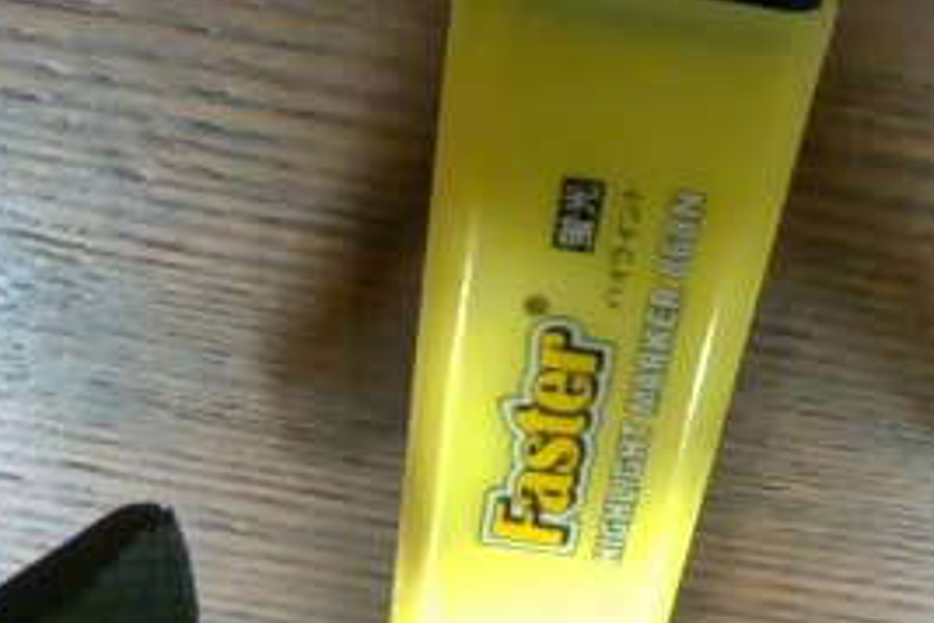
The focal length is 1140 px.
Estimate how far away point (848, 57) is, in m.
0.088
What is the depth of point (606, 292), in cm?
8.2
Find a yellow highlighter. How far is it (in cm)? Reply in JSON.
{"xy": [641, 1], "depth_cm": 7.2}
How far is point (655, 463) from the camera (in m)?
0.089
